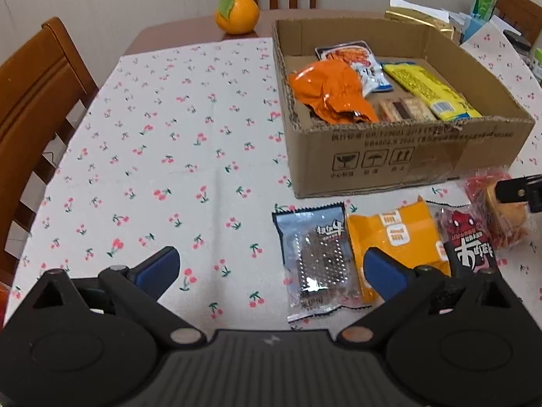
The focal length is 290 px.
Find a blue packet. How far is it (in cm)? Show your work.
Location: (317, 254)
Opposite edges: (284, 267), (352, 256)
Size in the image = sqrt((352 - 284)^2 + (267 - 256)^2) = 69 px
True size: about 4.9 cm
Depth = focal length * true size / size in the image = 290 * 4.9 / 69 = 20.6 cm
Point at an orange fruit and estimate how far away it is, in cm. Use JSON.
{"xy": [236, 15], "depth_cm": 43.9}
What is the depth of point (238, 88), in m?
0.36
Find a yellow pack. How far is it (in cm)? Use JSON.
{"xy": [447, 105], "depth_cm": 27.6}
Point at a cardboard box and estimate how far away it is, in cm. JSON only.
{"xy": [336, 158], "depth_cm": 21.0}
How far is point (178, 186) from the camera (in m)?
0.26
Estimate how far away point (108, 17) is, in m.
1.03
